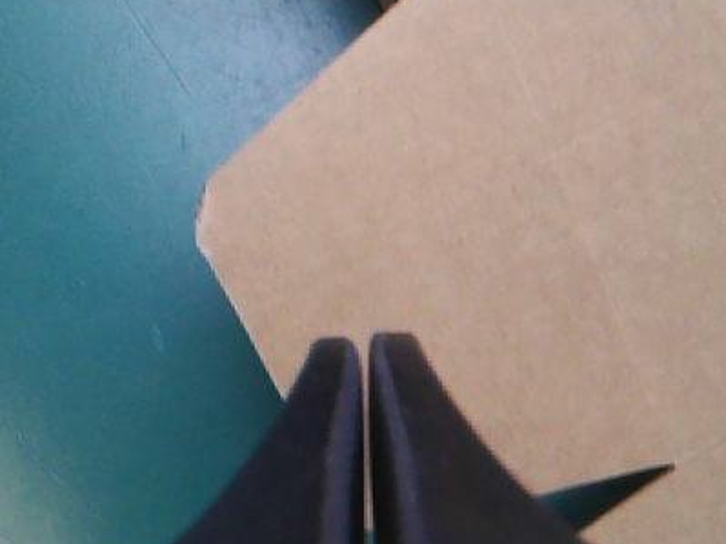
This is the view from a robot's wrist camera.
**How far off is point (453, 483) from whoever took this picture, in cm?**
The camera sees point (453, 483) at a depth of 8.3 centimetres.

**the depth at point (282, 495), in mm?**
The camera sees point (282, 495) at a depth of 82 millimetres.

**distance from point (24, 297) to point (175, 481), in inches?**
distance from point (24, 297) to point (175, 481) is roughly 3.2 inches

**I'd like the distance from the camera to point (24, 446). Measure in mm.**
The camera is separated from point (24, 446) by 311 millimetres.

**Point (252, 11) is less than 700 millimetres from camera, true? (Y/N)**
Y

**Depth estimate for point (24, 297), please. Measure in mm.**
The depth of point (24, 297) is 313 millimetres.

